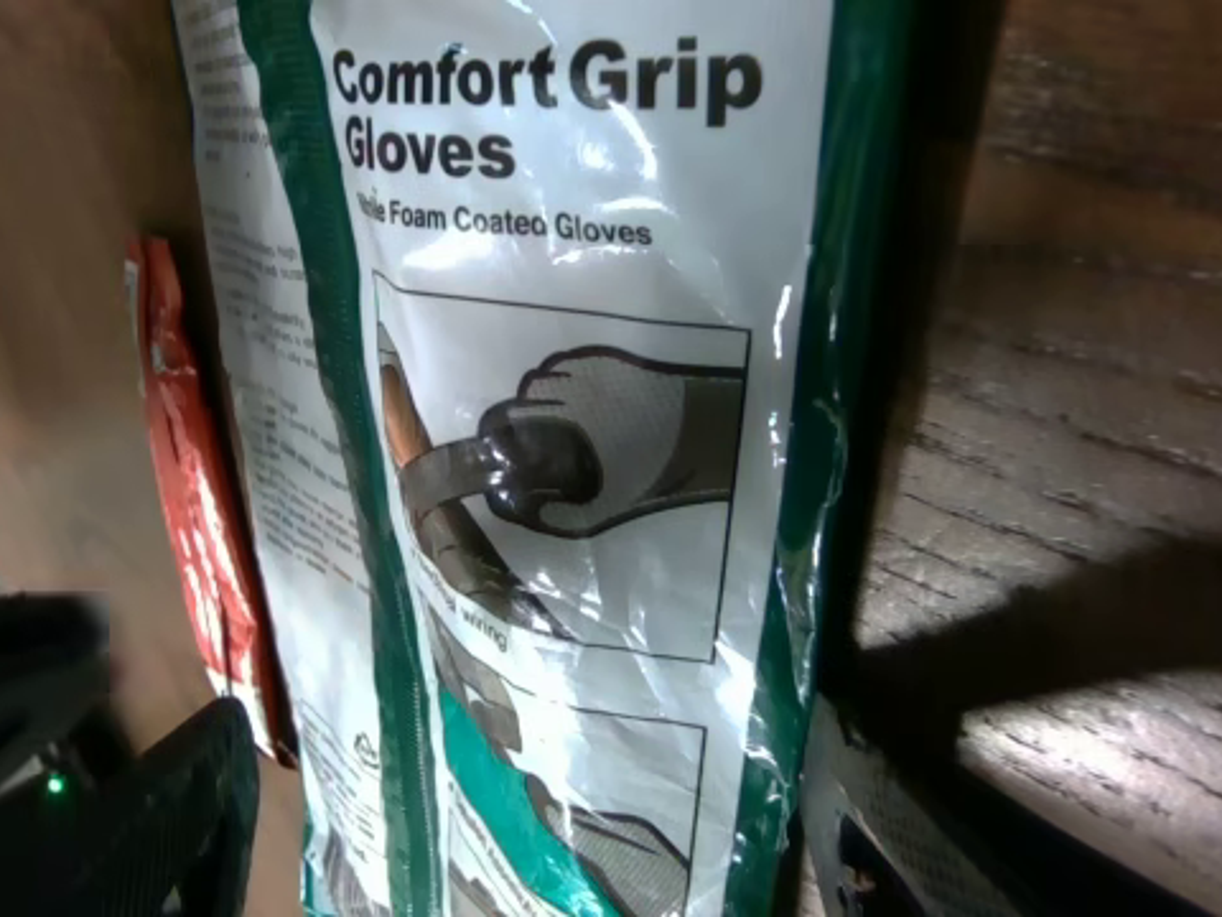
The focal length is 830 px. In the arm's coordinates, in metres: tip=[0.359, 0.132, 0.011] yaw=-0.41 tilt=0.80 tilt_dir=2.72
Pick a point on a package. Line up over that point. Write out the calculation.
Package: at (530, 780)
Going straight down, the gripper lands at: (564, 719)
Gap right in the picture ≈ -0.005 m
Gap up in the picture ≈ -0.014 m
Picture right, in the arm's axes = (cos(yaw), sin(yaw)) = (cos(-0.41), sin(-0.41)) = (0.917, -0.399)
Picture up, in the arm's axes = (-sin(yaw), cos(yaw)) = (0.399, 0.917)
Move = gap right × picture right + gap up × picture up = -0.005 × (0.917, -0.399) + (-0.014) × (0.399, 0.917) = (-0.010, -0.011) m
Target = tip + move = (0.359, 0.132) + (-0.010, -0.011) = (0.349, 0.121) m
Length of the move = √((-0.010)² + (-0.011)²) = 0.015 m
Lined up before the move (within 0.02 m)? 0.015 < 0.02, so yes
